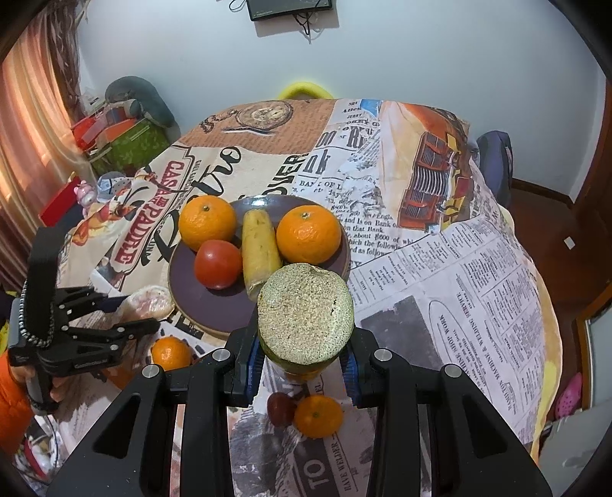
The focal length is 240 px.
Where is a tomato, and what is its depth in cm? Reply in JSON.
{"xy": [217, 266], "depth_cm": 20.2}
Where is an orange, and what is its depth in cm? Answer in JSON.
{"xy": [309, 233], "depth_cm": 21.1}
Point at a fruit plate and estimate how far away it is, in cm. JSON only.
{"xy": [215, 311], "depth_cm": 20.7}
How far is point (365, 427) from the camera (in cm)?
13.7
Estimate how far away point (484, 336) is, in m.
0.159
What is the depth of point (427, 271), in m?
0.208
